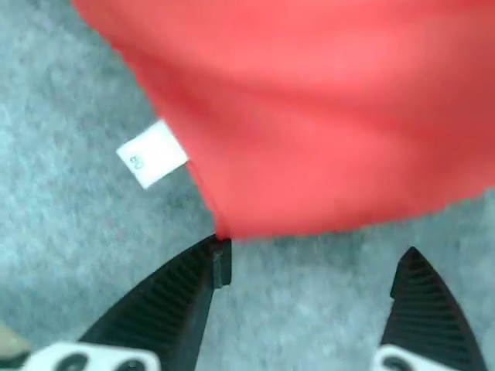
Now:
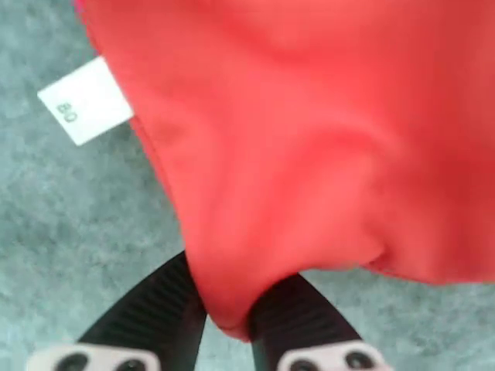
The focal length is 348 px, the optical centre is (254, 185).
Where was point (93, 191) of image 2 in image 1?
[162, 254]
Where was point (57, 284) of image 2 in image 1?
hidden
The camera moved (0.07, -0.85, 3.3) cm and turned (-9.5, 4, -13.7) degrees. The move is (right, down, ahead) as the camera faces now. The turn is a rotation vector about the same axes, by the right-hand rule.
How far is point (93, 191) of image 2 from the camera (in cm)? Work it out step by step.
Match in image 1: (162, 254)
Lens distortion: small
Without the rotation = (162, 254) rotated by (9.5, -4, 13.7) degrees = (130, 170)
Parallax in x = 130 - 93 = 37 px
Pixels from centre = 130 - 254 = -124 px
Depth = (focal length * move right - pixels from centre * move ahead) / parallax = (348 * 0.07 - (-124) * 3.3) / 37 = (24.36 - (-409.2)) / 37 = 433.56 / 37 = 11.7 cm
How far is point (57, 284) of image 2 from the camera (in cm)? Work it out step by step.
Match in image 1: hidden, so can't triangulate
Depth by eye ~ 14.4 cm
